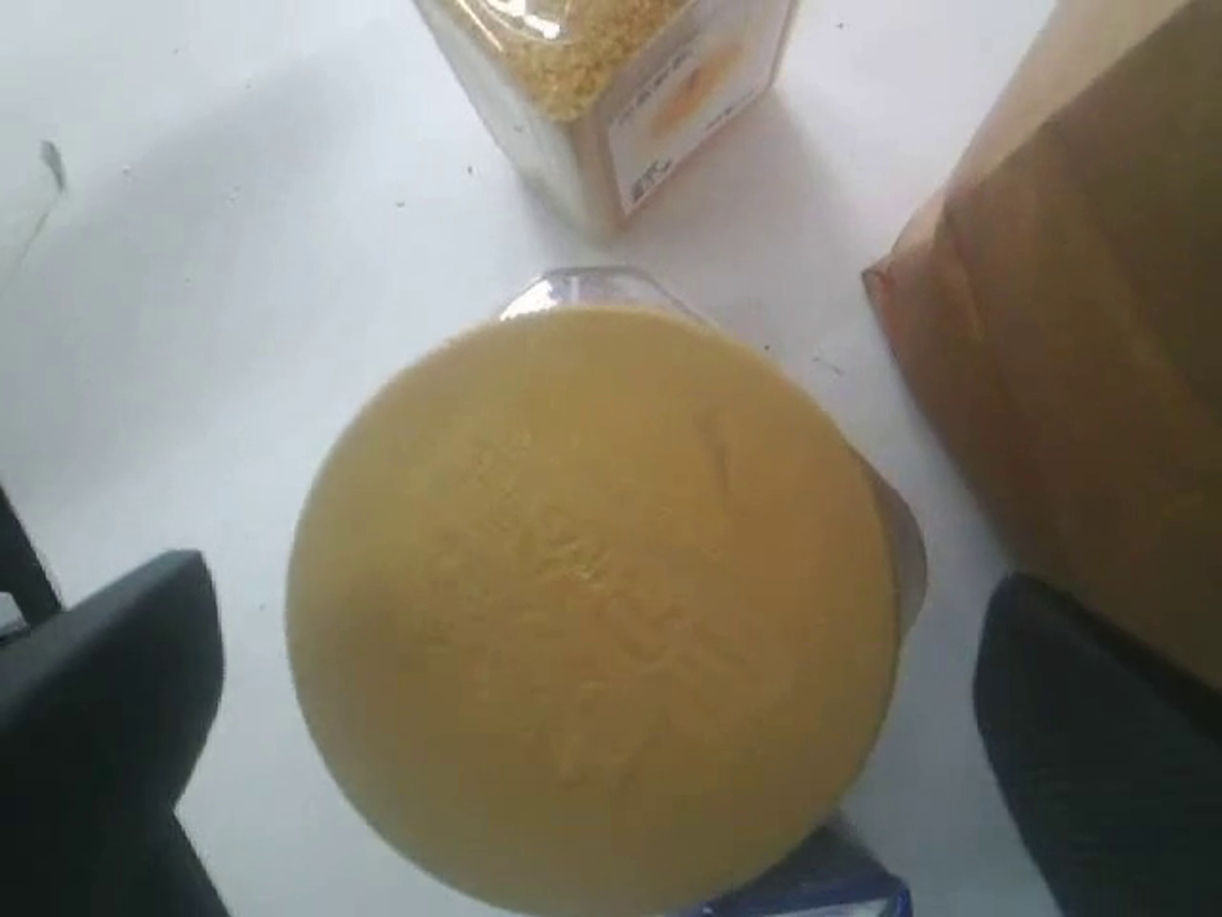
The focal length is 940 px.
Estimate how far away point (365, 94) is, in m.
0.311
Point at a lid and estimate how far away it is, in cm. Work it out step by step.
Position in the image: (594, 595)
Edges: (375, 396), (811, 832)
Apparent size = sqrt((811 - 375)**2 + (832 - 396)**2) = 617 px
Physical size ~ 8.6 cm
Depth = focal length * physical size / apparent size = 940 * 8.6 / 617 = 13.1 cm
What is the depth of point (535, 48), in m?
0.176
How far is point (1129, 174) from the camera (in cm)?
14.0
